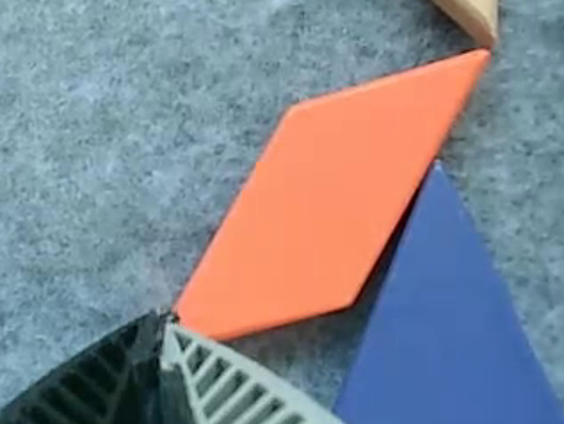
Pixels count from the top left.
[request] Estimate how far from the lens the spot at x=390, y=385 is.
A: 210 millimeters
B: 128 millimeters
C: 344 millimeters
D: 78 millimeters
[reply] B
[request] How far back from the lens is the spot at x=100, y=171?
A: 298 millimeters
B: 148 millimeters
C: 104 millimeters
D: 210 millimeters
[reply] B
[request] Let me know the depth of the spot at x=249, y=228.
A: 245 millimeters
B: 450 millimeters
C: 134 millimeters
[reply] C
